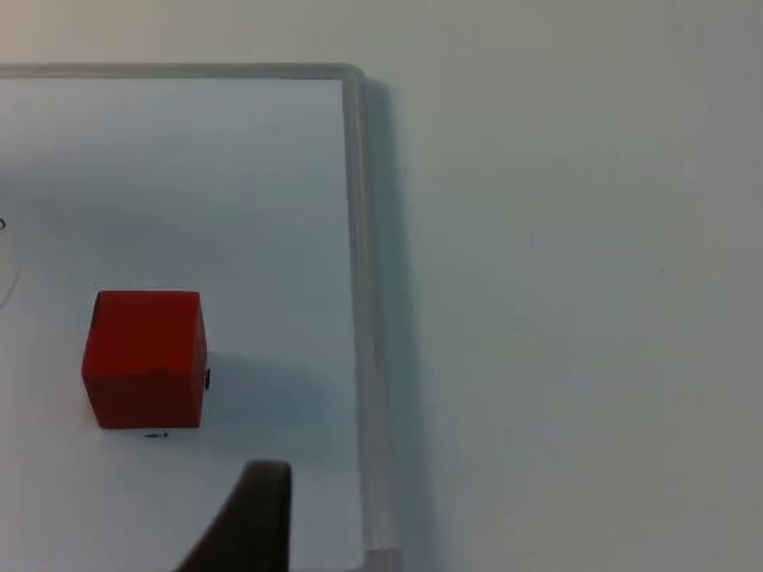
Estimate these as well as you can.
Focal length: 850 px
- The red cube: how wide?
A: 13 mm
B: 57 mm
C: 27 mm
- B
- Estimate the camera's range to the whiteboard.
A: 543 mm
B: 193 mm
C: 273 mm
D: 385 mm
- A
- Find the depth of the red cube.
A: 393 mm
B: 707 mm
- A
